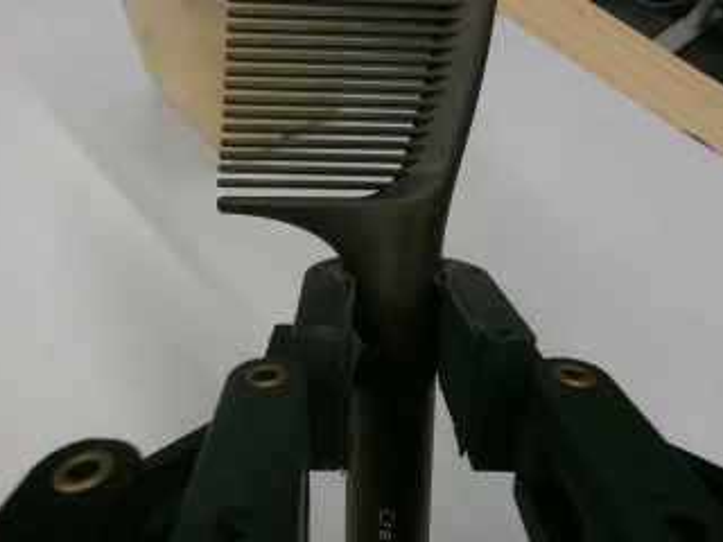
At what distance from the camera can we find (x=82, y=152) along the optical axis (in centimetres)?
23.8

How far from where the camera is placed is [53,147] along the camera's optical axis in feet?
0.779

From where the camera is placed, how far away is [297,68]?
0.291 feet

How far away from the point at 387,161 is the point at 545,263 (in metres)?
0.169

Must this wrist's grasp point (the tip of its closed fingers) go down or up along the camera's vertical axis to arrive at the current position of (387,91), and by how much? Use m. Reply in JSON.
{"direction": "up", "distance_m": 0.039}

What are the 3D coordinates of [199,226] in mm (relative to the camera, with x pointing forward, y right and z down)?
(225, -75, -20)

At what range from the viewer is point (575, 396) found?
6.6 cm

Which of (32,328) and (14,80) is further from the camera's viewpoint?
(14,80)

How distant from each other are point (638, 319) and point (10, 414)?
10.43 inches

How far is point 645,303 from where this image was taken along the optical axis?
230 millimetres

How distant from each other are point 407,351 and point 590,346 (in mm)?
154

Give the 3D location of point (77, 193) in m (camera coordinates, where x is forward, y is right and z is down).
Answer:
(0.227, -0.134, -0.037)

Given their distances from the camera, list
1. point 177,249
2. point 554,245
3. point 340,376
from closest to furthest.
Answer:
point 340,376, point 177,249, point 554,245

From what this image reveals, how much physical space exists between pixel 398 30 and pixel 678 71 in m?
0.347

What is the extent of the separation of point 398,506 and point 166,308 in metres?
0.144

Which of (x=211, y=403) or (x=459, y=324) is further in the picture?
(x=211, y=403)

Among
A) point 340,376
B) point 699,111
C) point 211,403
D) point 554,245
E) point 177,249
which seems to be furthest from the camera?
point 699,111

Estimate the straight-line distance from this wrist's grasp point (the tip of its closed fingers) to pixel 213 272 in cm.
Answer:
12.6

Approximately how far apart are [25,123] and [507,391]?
272mm

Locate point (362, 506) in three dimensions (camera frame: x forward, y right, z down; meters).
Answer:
(0.101, 0.000, 0.049)

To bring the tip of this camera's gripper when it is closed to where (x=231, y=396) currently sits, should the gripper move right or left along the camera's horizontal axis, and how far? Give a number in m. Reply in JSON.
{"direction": "left", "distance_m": 0.024}

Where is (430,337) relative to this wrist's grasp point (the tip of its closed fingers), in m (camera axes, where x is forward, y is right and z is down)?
(-0.016, 0.007, 0.007)

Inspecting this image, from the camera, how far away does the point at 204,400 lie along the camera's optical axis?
190mm

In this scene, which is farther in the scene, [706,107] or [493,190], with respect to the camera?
[706,107]

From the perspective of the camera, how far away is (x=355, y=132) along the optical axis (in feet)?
0.289

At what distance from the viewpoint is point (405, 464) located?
98 mm

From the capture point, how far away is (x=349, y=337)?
0.078 meters
